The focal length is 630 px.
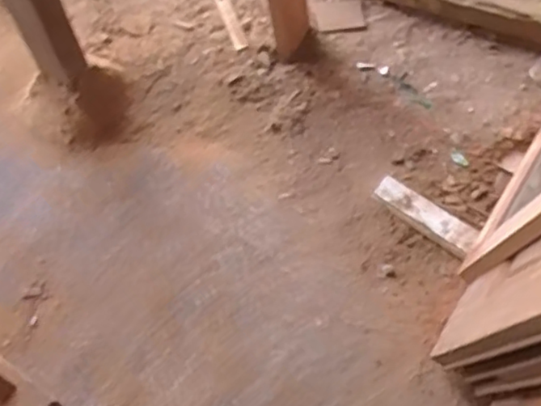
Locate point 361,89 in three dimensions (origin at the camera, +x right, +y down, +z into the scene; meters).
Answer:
(0.242, -0.304, 1.674)

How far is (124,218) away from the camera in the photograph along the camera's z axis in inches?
61.96

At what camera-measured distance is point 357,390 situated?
1369 millimetres

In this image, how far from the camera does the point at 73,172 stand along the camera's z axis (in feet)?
5.475

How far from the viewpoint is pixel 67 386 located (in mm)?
1435

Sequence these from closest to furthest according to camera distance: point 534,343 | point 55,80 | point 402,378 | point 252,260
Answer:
point 534,343 < point 402,378 < point 252,260 < point 55,80

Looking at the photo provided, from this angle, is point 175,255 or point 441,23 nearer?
point 175,255

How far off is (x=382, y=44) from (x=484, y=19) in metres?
0.294

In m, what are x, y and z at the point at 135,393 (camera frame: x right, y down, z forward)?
(-0.289, 0.409, 1.407)

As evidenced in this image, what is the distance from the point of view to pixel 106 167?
1.671 meters

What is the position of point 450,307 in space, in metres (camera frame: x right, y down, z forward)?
(0.405, 0.235, 1.415)

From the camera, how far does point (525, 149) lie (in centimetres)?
154.6

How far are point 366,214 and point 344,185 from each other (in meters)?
0.096

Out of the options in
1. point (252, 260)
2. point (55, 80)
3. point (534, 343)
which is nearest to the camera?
point (534, 343)

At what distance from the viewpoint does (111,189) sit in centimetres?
161.2

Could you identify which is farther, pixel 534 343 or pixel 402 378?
pixel 402 378

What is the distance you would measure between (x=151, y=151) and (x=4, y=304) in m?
0.508

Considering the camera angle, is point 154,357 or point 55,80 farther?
point 55,80

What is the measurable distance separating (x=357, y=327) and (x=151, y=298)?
477 mm

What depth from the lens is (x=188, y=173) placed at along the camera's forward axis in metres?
1.646

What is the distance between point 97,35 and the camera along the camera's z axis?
1.823 m

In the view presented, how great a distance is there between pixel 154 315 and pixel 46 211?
1.296ft

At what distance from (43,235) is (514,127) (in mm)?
1196
